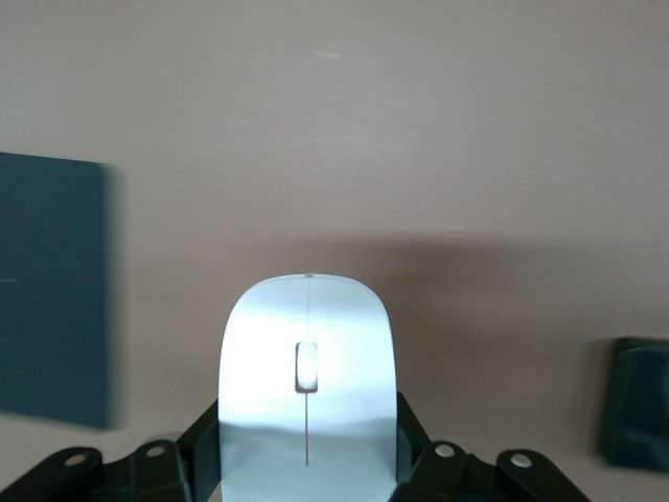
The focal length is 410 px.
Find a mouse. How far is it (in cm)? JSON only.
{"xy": [307, 387], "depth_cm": 13.2}
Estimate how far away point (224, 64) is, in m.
0.25
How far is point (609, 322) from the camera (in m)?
0.25
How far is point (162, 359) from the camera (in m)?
0.30
